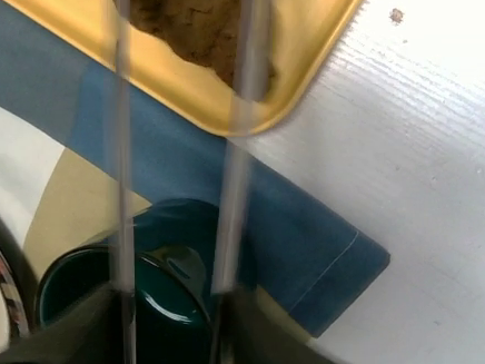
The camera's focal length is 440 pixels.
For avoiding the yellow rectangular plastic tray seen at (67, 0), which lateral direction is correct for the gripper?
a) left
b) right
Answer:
b) right
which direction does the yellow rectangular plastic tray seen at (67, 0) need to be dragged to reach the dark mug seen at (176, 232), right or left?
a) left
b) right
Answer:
b) right
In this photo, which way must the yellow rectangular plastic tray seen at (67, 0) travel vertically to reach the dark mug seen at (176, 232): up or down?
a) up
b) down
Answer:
b) down
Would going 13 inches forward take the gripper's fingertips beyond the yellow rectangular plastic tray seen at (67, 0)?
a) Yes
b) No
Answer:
a) Yes
